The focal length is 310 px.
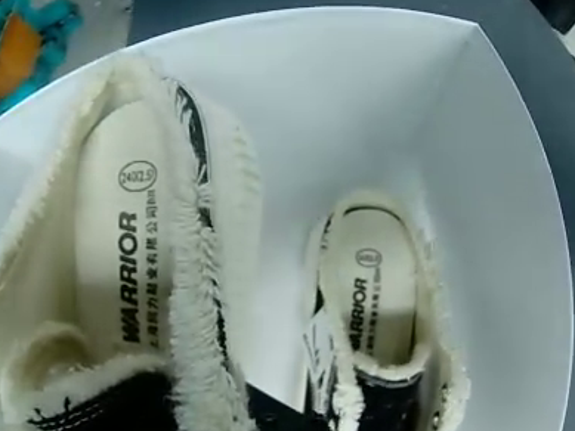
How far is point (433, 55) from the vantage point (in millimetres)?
151

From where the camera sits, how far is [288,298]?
0.714ft

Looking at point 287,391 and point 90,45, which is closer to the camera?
point 287,391

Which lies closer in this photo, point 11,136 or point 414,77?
point 11,136

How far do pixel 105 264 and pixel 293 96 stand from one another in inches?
5.57

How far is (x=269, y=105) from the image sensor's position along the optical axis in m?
0.183

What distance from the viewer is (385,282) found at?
17.5 cm

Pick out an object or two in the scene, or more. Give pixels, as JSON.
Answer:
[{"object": "white shoebox", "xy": [487, 164]}]

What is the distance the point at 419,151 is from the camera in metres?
0.235

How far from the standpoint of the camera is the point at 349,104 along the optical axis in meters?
0.197

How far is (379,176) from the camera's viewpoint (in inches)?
9.42

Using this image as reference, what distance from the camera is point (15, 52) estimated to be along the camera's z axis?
2.836ft

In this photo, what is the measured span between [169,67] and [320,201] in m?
0.143

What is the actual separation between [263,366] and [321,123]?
0.178 meters

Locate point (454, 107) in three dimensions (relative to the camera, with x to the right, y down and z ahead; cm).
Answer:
(11.5, -7.8, 18.3)

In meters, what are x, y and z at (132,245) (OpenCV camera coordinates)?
(-0.050, 0.009, 0.093)

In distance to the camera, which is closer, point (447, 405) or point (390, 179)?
point (447, 405)

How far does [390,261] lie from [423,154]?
0.344 ft
